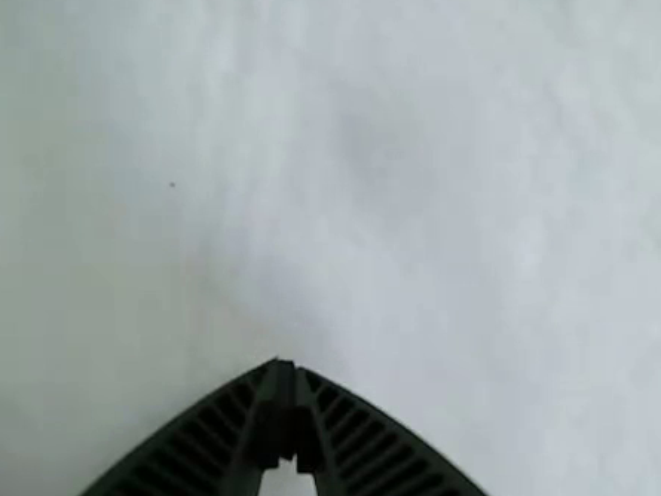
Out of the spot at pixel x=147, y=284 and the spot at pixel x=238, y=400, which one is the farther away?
spot at pixel x=147, y=284
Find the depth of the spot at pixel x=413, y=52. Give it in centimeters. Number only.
13.6
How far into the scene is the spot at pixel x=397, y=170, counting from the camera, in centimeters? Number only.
13.6
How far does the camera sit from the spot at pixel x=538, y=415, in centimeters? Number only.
13.1
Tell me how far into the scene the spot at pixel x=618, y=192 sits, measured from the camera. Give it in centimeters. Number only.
12.9
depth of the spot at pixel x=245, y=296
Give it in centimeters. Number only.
14.2
